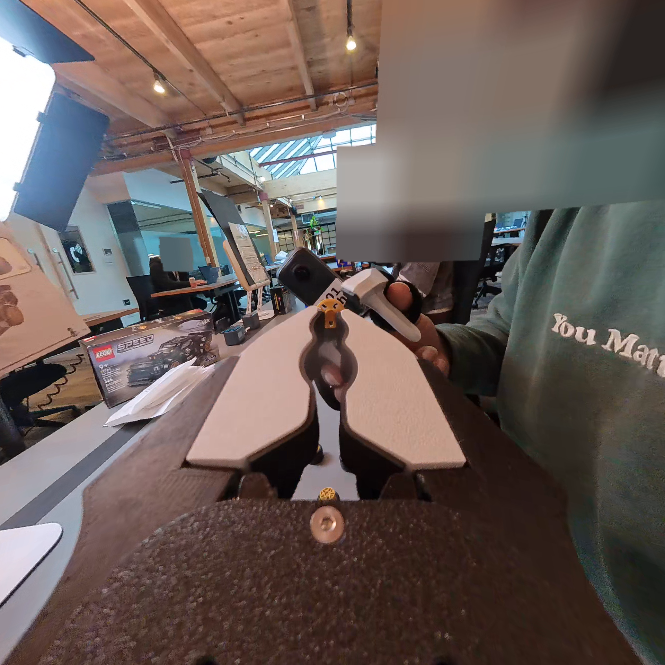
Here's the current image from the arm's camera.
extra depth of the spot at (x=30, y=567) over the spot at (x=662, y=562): 11cm
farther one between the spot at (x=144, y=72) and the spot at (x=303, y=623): the spot at (x=144, y=72)
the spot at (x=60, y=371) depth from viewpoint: 193cm
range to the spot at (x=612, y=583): 18cm
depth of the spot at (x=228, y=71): 369cm
